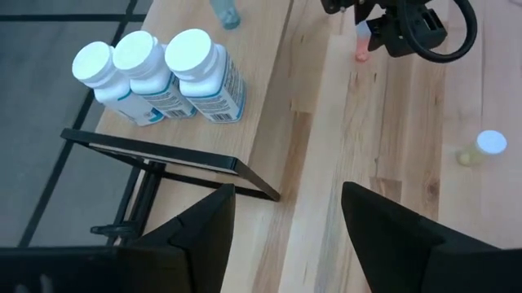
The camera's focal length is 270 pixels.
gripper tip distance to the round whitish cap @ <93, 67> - 0.207 m
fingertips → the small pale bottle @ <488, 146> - 0.285 m
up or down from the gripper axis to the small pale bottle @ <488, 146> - down
